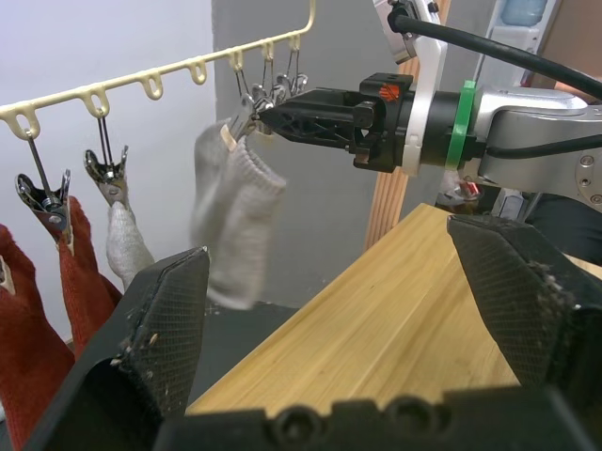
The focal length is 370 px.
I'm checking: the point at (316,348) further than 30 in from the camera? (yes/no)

No

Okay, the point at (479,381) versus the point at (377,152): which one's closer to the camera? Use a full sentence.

Comparing the point at (479,381) with the point at (377,152), the nearer to the camera is the point at (377,152).

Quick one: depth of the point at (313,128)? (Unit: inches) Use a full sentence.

From the look of it, the point at (313,128) is 9.6 in from the camera.

